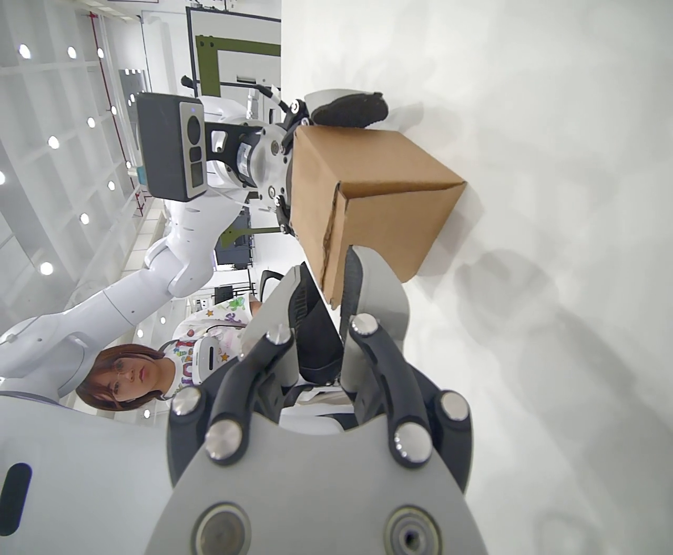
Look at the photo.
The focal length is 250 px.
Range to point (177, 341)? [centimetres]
81.8
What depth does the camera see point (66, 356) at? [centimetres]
38.4
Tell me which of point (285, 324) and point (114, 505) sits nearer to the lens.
point (285, 324)
